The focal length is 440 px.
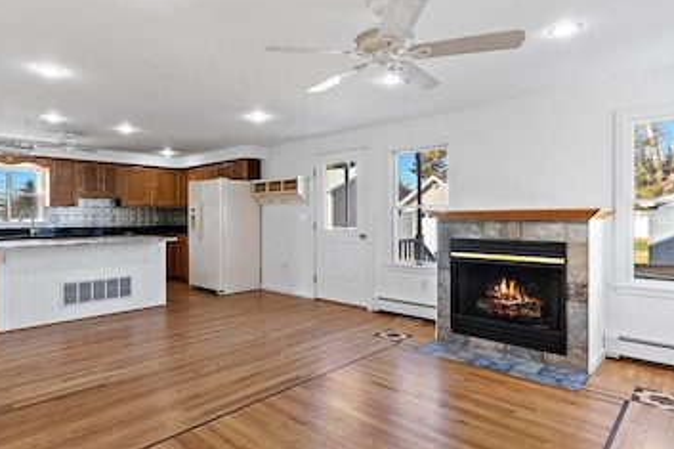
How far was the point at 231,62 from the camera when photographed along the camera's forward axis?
328 centimetres

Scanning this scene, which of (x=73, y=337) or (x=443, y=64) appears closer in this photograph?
(x=443, y=64)

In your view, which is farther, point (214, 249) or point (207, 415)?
point (214, 249)

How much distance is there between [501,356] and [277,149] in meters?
4.62

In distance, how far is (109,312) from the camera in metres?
5.33

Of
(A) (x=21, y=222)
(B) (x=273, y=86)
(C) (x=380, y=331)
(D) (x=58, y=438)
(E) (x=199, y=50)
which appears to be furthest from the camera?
(A) (x=21, y=222)

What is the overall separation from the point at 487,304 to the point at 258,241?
419 centimetres

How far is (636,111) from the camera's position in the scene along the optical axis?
4.02 meters

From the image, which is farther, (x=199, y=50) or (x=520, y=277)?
(x=520, y=277)

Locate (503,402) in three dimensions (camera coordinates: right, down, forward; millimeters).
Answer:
(1112, 1219, 3184)

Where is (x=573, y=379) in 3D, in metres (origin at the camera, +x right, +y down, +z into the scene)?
(1.80, 1.20, 3.65)

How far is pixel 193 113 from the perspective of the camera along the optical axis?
4.91 meters

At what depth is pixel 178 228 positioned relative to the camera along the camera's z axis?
8791mm

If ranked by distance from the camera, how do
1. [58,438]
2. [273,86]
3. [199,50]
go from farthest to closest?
[273,86] > [199,50] > [58,438]

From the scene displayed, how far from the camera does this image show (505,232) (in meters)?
4.29

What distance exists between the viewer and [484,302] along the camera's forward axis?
4.43 m

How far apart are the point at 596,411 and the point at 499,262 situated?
1.53 m

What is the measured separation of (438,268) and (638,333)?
1.73 meters

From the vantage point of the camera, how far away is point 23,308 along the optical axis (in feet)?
14.9

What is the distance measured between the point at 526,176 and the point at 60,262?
5.18 metres

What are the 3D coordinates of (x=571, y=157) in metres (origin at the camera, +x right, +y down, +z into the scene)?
(2.15, -0.63, 4.34)

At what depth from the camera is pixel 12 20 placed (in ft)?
8.03

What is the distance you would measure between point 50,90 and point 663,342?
19.2 feet
